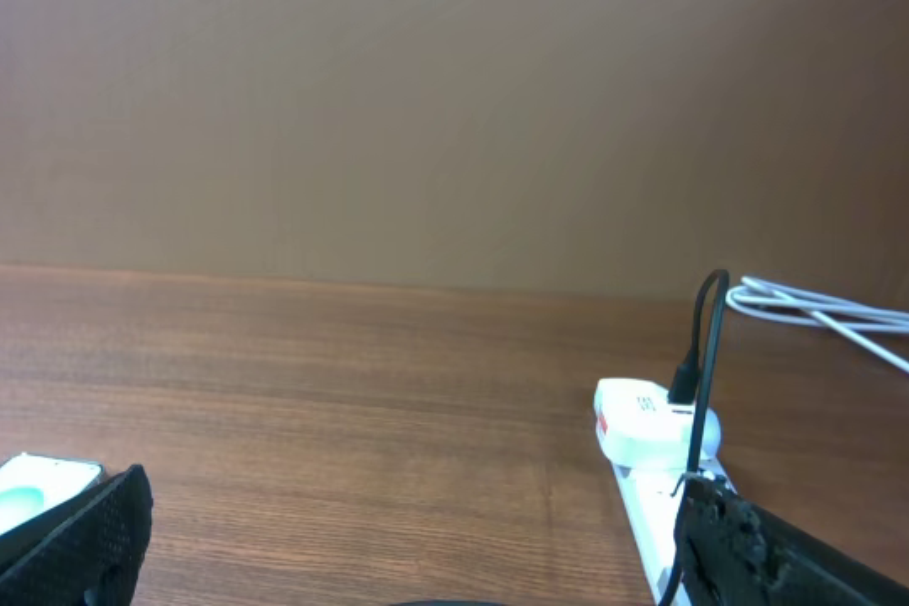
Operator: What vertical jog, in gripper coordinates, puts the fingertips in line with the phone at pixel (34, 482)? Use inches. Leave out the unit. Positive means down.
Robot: 6.7
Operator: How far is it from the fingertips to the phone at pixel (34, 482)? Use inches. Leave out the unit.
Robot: 13.6
